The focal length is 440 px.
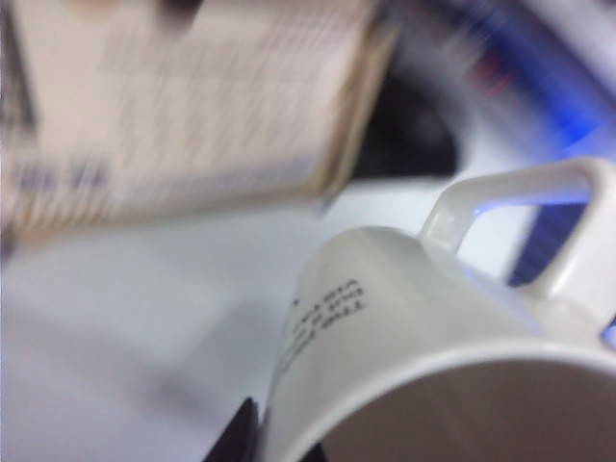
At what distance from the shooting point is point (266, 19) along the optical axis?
18.5 centimetres

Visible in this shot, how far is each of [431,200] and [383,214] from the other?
47 mm

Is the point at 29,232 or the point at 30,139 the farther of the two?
the point at 29,232

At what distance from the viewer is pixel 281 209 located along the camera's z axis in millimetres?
285

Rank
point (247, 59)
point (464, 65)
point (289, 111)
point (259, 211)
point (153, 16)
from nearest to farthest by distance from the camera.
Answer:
point (153, 16) < point (247, 59) < point (289, 111) < point (259, 211) < point (464, 65)

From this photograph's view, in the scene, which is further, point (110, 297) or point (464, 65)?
point (464, 65)

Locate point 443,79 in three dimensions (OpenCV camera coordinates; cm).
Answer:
(11.6, -14.0, 40.2)

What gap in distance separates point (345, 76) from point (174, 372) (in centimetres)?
17.3

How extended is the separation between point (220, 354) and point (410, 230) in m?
0.16

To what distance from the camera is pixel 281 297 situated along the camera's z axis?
0.850 feet

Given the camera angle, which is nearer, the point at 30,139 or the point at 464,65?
the point at 30,139

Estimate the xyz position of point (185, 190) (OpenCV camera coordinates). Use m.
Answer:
(-0.069, -0.022, 0.229)

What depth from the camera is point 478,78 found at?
406mm

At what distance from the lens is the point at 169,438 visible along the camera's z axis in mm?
210

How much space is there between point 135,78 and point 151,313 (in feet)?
0.39

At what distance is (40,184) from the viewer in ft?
0.64

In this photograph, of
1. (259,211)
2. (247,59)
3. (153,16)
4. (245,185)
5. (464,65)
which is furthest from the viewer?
(464,65)

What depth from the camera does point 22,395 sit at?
0.641ft

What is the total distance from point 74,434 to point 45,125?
0.14 meters

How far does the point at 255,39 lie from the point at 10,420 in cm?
19.7

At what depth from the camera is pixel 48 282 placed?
21.8cm

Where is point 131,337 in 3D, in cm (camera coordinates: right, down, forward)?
(-9.3, 5.3, 22.1)

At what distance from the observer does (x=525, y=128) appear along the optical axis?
0.41 m
